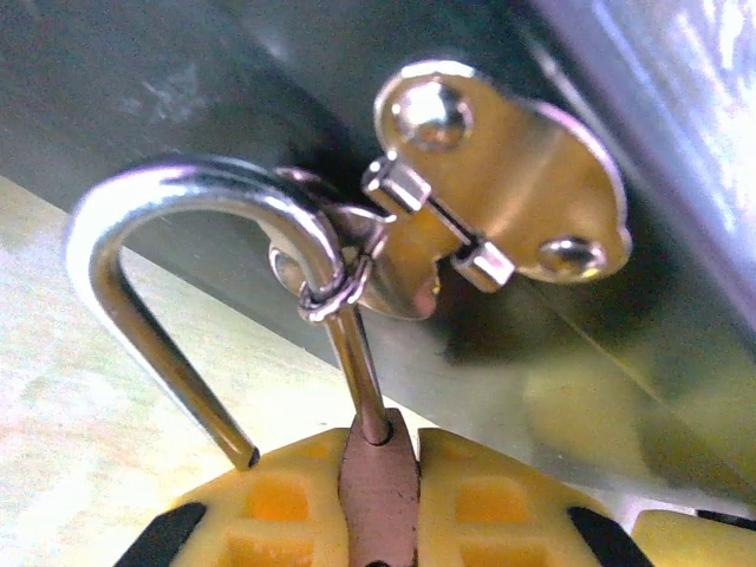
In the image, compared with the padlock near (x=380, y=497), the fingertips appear higher.
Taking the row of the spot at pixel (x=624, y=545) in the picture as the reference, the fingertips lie above it.
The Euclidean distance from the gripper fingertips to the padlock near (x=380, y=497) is 3.1 cm.
